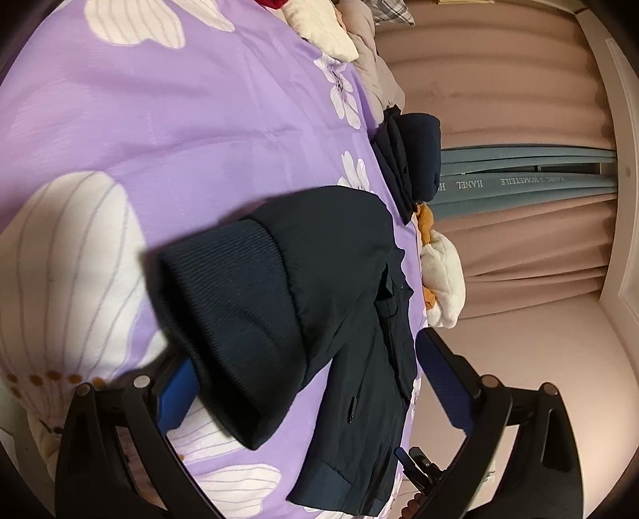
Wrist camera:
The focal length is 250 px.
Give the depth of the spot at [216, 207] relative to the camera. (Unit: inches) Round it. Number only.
4
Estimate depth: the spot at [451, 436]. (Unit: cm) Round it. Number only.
93
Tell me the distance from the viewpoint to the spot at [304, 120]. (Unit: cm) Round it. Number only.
23
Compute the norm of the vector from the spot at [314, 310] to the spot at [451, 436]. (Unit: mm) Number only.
1391
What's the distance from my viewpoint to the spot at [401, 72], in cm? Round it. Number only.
101
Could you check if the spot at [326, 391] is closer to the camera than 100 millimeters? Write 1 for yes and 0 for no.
0
